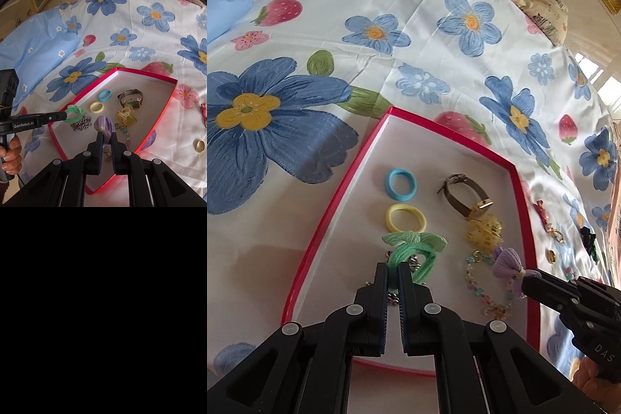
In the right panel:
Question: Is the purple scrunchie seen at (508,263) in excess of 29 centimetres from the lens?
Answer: No

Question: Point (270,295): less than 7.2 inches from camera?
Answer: Yes

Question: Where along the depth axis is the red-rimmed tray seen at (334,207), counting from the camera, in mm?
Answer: The red-rimmed tray seen at (334,207) is at a depth of 156 millimetres.

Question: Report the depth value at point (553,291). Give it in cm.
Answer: The camera is separated from point (553,291) by 12.9 centimetres.

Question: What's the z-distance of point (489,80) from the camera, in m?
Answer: The range from the camera to point (489,80) is 0.458 metres.

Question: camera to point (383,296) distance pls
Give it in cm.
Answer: From where the picture was taken, point (383,296) is about 8.9 centimetres away.

